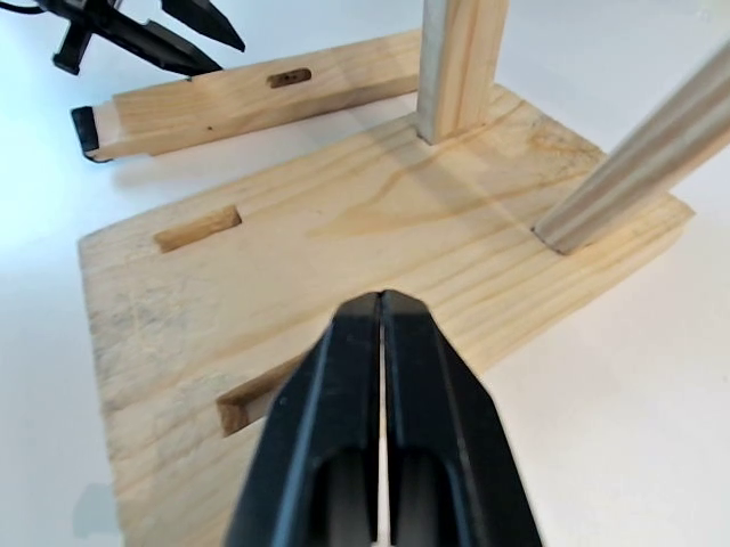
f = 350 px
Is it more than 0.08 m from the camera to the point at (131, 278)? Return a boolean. True
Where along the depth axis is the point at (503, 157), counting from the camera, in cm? It's roughly 17.3 cm from the lens.
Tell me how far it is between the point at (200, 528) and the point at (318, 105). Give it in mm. 229 mm
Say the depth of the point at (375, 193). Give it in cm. Approximately 16.4 cm.
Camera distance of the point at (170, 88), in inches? 8.7 in from the camera.
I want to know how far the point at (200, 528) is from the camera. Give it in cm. Roughly 9.5 cm.
